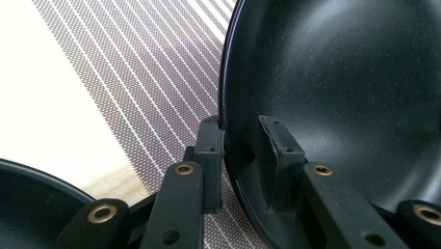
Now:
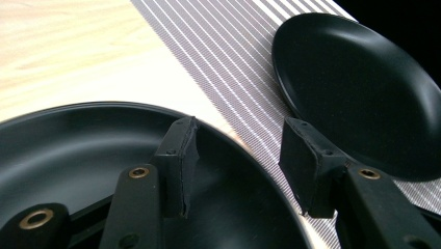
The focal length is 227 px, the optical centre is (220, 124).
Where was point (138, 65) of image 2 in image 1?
[5, 73]
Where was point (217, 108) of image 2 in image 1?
[120, 142]
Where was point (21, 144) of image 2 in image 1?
out of view
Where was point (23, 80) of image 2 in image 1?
out of view
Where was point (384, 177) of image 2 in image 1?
on the gripper
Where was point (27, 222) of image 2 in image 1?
on the gripper
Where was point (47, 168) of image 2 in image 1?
out of view
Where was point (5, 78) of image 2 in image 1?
out of view
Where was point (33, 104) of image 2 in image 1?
out of view
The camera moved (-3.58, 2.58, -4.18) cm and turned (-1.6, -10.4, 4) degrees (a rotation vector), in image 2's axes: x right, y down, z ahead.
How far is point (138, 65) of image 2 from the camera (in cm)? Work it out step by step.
Same point in image 1: (5, 73)
Lens distortion: small
Corrected for the turn = (5, 73) rotated by (1.6, 10.4, -4) degrees = (69, 86)
Shift in x = 69 - 138 = -69 px
Pixels from centre = 69 - 220 = -151 px
Depth = (focal length · move right - pixels from centre · move ahead) / shift = (227 · (-3.58) - (-151) · (-4.18)) / (-69) = (-812.66 - 631.18) / (-69) = -1443.84 / (-69) = 20.9 cm
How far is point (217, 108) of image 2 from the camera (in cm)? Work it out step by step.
Same point in image 1: (120, 142)
Lens distortion: small
Corrected for the turn = (120, 142) rotated by (1.6, 10.4, -4) degrees = (167, 140)
Shift in x = 167 - 217 = -50 px
Pixels from centre = 167 - 220 = -53 px
Depth = (focal length · move right - pixels from centre · move ahead) / shift = (227 · (-3.58) - (-53) · (-4.18)) / (-50) = (-812.66 - 221.54) / (-50) = -1034.2 / (-50) = 20.7 cm
